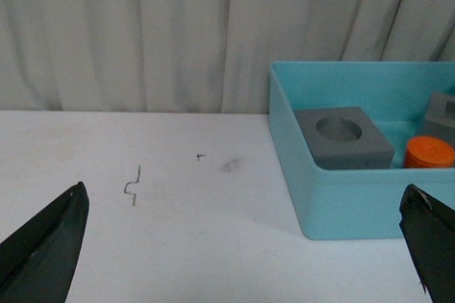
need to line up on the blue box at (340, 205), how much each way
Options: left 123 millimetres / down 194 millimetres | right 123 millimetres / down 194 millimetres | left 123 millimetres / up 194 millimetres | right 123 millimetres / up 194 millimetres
right 123 millimetres / down 194 millimetres
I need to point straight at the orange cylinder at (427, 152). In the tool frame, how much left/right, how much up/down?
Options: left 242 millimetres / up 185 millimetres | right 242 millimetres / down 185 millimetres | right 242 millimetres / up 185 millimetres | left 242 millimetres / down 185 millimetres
right 242 millimetres / down 185 millimetres
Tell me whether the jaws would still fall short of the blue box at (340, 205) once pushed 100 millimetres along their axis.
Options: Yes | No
Yes
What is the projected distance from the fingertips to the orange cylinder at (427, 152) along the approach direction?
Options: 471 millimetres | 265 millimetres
265 millimetres
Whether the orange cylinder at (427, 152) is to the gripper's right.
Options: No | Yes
Yes
